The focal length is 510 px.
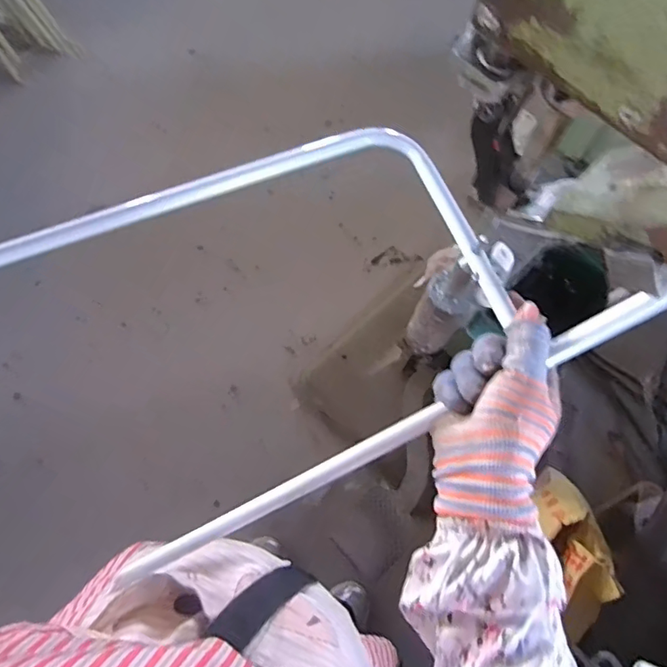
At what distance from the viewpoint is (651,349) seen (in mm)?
1397

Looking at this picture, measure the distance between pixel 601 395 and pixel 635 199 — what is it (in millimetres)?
1364

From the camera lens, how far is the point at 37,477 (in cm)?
137.0

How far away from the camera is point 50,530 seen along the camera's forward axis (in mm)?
1361

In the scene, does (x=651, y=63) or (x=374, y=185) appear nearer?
(x=651, y=63)

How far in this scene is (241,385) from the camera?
1.485 m

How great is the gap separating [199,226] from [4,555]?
991mm

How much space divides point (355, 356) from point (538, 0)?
107.6 cm

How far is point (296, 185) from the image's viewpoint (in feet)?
4.957

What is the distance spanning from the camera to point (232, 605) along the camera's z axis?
0.413 metres

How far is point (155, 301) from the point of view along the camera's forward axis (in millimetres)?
1469

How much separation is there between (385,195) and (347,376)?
56.9 centimetres

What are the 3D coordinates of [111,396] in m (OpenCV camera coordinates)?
(-0.628, 0.174, 1.457)

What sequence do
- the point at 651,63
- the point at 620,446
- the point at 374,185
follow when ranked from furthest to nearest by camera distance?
the point at 374,185 → the point at 620,446 → the point at 651,63

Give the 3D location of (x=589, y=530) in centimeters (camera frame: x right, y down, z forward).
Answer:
(45.5, 34.8, 91.3)

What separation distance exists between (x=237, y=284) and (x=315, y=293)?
22.7cm

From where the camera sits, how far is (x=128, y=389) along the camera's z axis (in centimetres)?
146.8

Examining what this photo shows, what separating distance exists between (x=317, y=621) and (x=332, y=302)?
3.619 ft

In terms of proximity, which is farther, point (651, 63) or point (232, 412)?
point (232, 412)

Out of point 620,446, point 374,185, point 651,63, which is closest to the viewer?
point 651,63

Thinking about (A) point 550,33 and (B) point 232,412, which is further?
(B) point 232,412

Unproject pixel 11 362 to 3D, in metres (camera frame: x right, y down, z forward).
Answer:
(-0.880, 0.075, 1.406)

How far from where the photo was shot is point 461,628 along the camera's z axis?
286 millimetres
